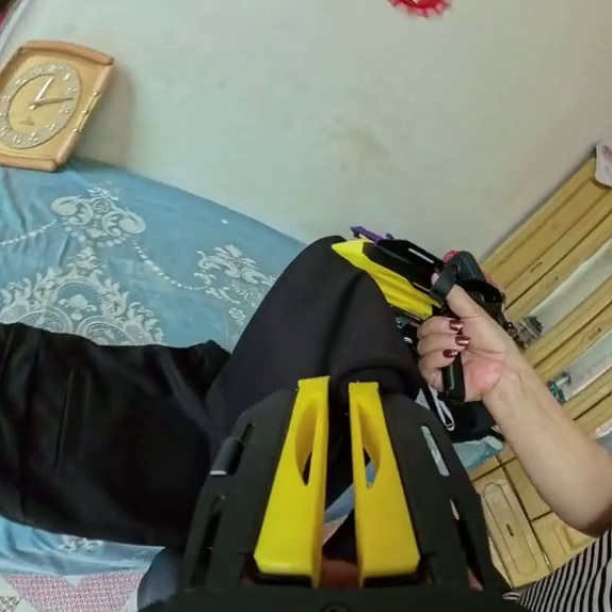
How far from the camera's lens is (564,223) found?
213.3 cm

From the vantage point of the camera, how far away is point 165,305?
83.1 centimetres

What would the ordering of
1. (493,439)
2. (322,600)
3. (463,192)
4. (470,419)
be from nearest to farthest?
(322,600)
(470,419)
(493,439)
(463,192)

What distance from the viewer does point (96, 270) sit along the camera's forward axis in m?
0.766

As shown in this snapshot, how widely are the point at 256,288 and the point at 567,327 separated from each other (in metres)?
2.442

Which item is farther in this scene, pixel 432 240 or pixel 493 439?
pixel 432 240

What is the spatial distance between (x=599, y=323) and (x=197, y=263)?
9.234 feet

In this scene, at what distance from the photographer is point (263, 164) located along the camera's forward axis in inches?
61.23

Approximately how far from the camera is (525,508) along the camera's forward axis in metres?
1.742

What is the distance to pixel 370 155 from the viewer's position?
168.0cm

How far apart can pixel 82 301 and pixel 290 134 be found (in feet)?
4.176

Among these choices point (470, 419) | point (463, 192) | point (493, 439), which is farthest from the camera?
point (463, 192)

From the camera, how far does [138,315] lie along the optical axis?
2.435 feet

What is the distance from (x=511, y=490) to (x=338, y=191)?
9.168 feet

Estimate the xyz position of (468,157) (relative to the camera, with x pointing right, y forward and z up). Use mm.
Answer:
(1066, 1825, 1103)

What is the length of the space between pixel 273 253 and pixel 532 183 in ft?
7.645

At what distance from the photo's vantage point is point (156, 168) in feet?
4.489

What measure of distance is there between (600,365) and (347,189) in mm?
2328

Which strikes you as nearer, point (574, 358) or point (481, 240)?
point (574, 358)

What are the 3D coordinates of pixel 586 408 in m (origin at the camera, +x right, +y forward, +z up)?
(2.213, 1.603, -0.640)

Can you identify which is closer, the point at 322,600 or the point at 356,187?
the point at 322,600

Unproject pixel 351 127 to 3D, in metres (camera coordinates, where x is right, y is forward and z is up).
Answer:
(0.218, 1.528, 0.990)

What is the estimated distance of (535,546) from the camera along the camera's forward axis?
1.509m
